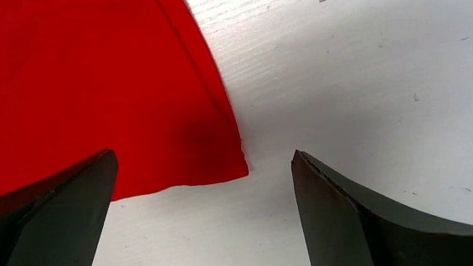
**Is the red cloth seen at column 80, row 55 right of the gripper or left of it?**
Left.

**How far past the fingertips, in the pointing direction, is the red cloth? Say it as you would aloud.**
Eight centimetres.

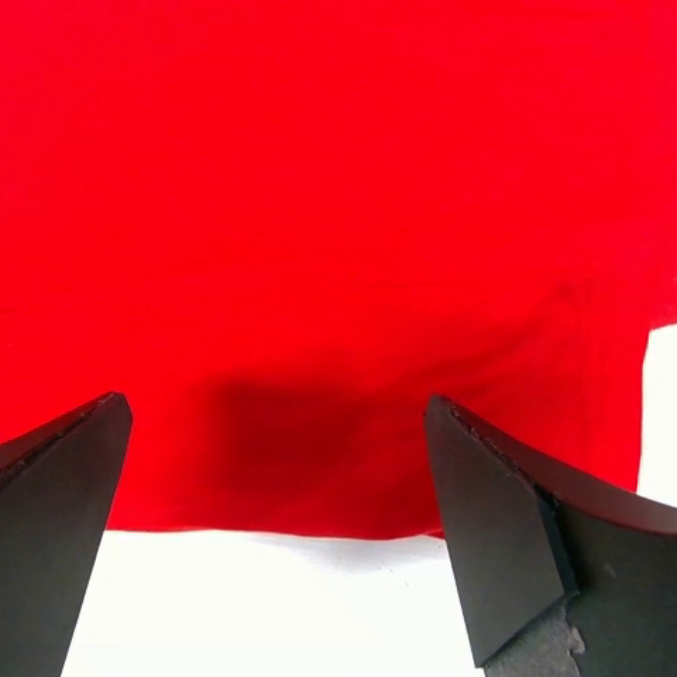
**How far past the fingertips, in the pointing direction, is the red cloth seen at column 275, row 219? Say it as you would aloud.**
Eight centimetres.

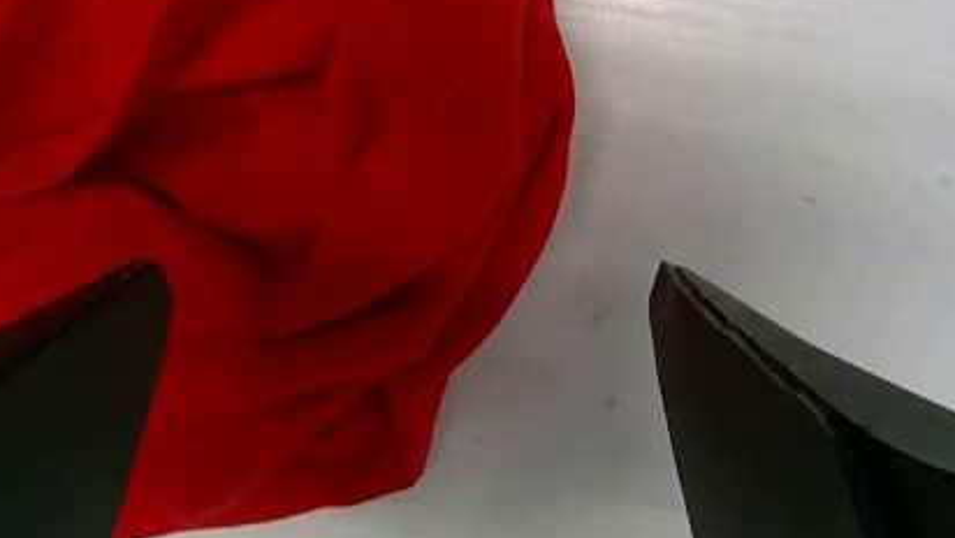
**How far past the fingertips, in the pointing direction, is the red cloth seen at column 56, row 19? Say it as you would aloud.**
Four centimetres.

